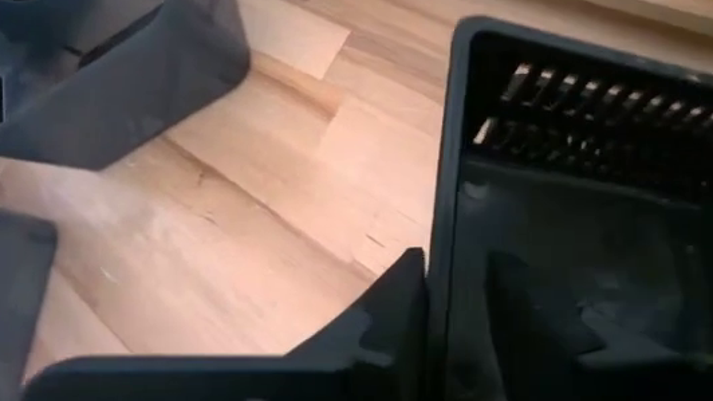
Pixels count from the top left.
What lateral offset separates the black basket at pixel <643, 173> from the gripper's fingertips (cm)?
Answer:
7.8 centimetres right
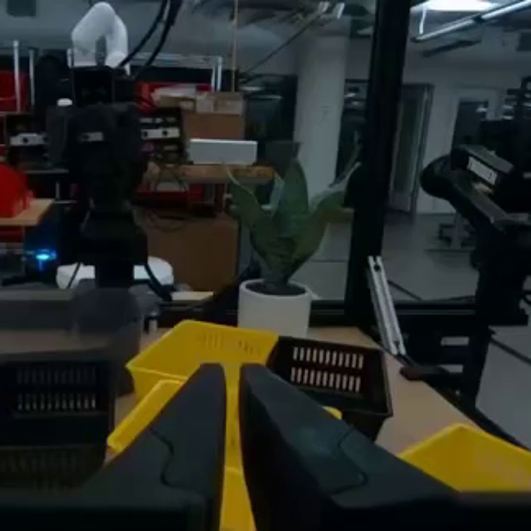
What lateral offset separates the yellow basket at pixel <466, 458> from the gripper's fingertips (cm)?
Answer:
19.0 centimetres right
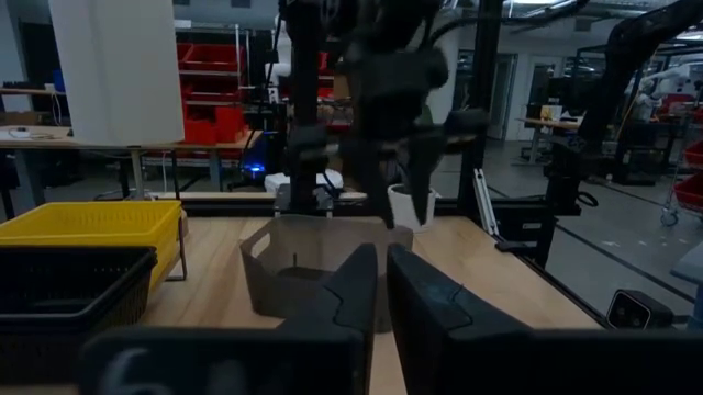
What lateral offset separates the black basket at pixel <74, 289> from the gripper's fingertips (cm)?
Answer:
29.2 centimetres left
